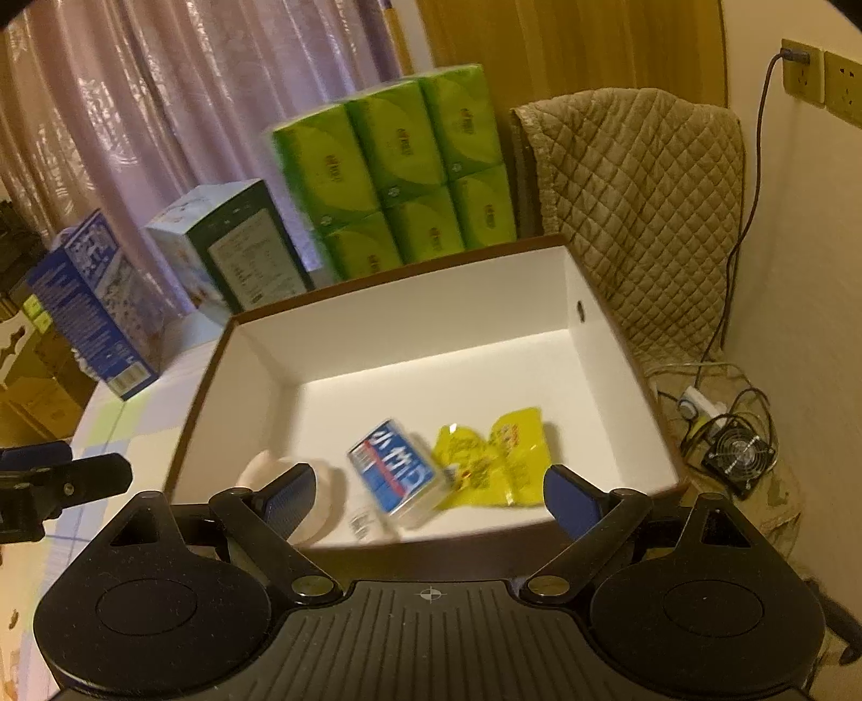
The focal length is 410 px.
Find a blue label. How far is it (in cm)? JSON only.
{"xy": [393, 471], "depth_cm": 30.6}
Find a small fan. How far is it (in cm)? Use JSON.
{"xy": [737, 456], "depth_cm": 51.9}
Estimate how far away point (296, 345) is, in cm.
40.7
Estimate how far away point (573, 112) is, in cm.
43.0
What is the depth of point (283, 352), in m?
0.414
